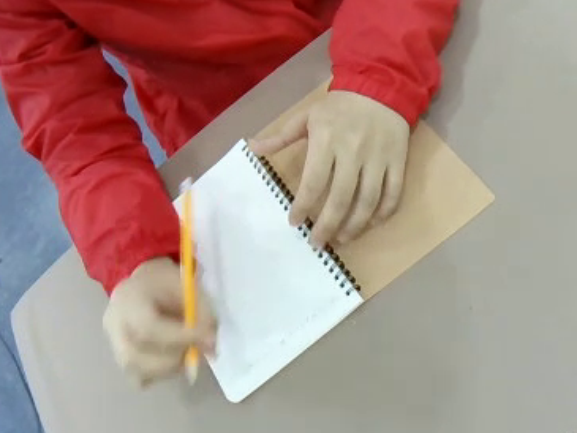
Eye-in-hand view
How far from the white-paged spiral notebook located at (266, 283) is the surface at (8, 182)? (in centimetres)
205
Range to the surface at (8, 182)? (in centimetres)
219
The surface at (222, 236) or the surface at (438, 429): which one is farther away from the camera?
surface at (222, 236)
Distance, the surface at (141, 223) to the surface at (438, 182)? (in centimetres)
25
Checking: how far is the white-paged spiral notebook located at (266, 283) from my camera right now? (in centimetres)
49
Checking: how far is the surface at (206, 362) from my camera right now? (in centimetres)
49
